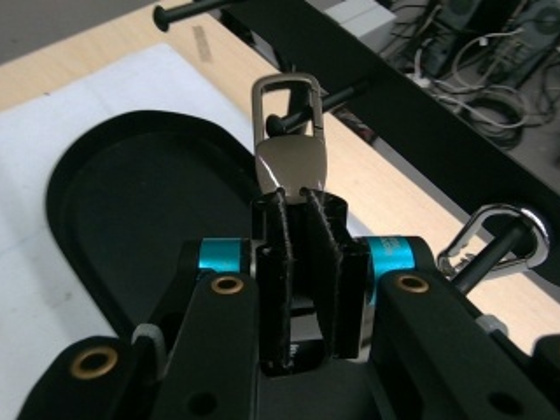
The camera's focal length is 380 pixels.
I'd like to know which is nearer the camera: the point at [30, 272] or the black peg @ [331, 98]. the black peg @ [331, 98]
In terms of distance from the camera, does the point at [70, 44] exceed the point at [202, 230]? yes
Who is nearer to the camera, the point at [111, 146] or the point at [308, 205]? the point at [308, 205]
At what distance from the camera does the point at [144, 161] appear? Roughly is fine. 32 cm
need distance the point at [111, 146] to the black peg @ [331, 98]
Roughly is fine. 25 cm
